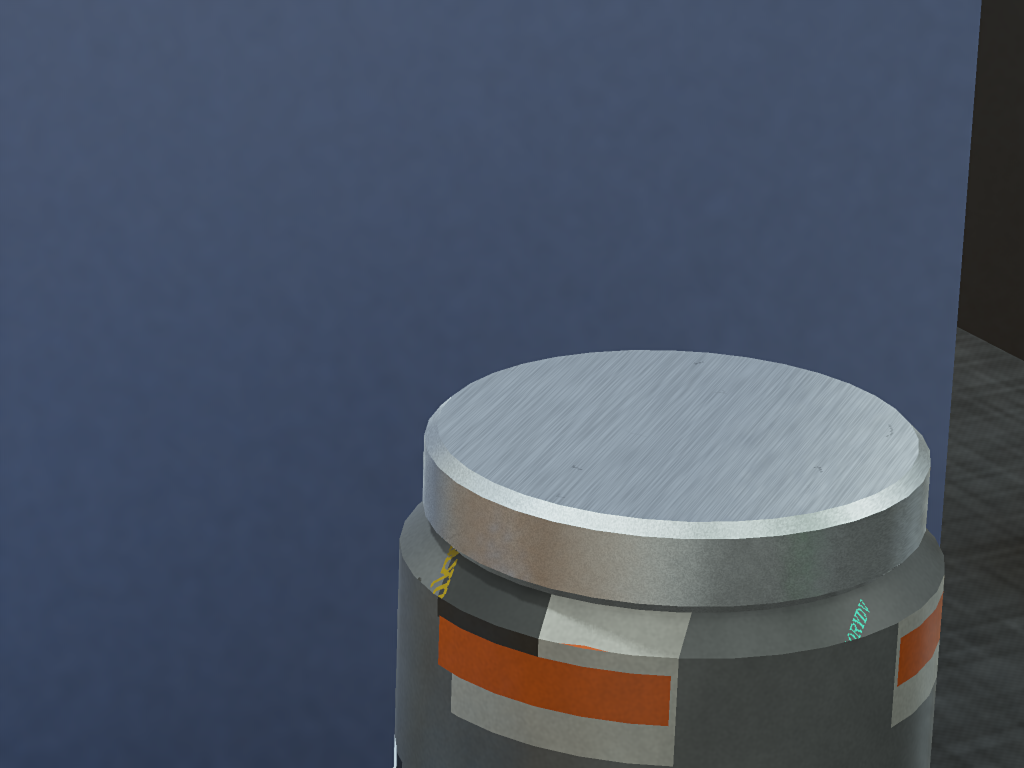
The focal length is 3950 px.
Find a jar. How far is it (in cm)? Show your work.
Position in the image: (668, 572)
Edge pixels: (399, 559), (943, 559)
Span in the image = 943 - 399 = 544 px
True span ~ 8.7 cm
Depth = focal length * true span / span in the image = 3950 * 8.7 / 544 = 63.2 cm
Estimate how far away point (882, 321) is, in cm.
79.6
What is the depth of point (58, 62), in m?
0.731
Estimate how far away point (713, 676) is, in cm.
59.7
